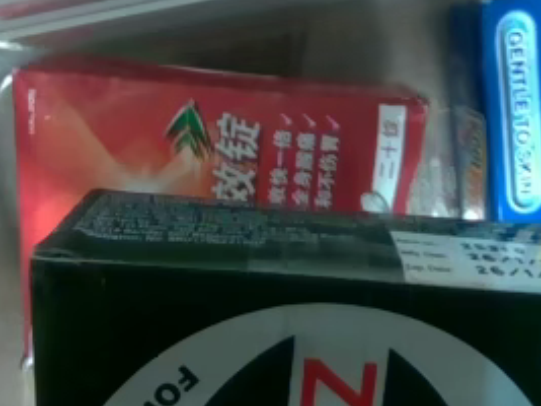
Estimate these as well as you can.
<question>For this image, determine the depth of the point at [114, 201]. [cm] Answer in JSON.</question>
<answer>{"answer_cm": 8.2}</answer>
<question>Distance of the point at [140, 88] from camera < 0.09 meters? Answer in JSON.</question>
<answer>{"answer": false}</answer>
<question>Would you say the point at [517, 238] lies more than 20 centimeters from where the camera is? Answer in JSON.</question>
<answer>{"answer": false}</answer>
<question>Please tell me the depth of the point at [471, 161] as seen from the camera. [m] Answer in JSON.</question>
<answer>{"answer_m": 0.158}</answer>
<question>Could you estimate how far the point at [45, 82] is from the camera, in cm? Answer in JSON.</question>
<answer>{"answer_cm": 13.1}</answer>
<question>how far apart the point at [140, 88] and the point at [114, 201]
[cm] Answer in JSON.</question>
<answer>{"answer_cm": 5.5}</answer>
